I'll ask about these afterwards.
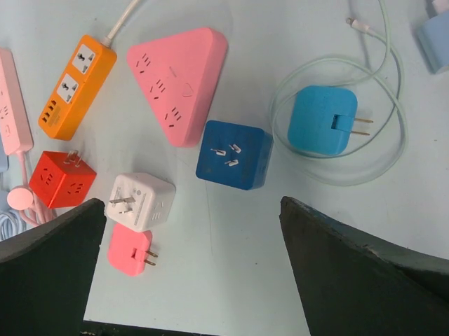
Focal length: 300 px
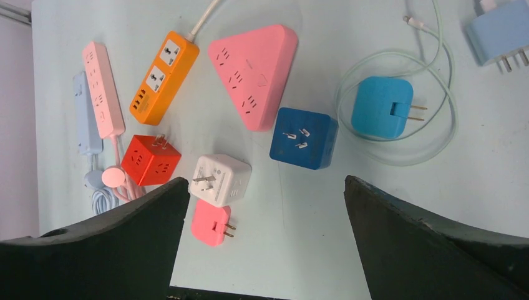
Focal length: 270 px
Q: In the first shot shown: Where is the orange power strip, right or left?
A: left
